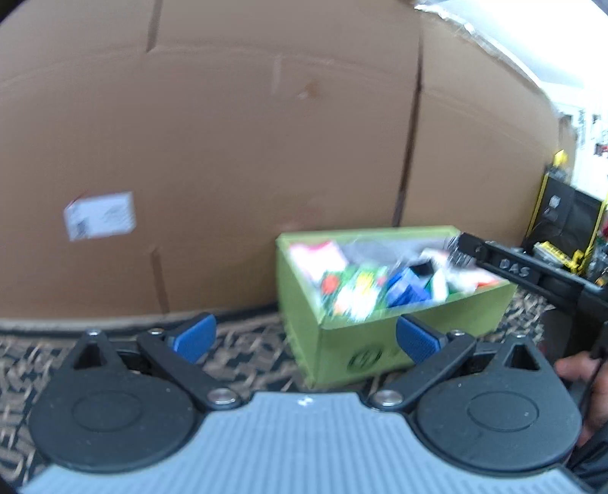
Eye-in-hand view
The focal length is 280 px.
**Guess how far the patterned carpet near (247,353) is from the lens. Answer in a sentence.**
I'd estimate 13 inches.

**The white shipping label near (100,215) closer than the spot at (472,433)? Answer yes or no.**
No

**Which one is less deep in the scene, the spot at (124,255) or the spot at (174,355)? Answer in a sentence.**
The spot at (174,355) is the nearer one.

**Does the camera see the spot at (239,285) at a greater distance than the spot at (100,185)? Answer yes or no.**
Yes

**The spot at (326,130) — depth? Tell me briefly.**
13 inches from the camera.

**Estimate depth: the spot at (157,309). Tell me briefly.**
14 inches or so.

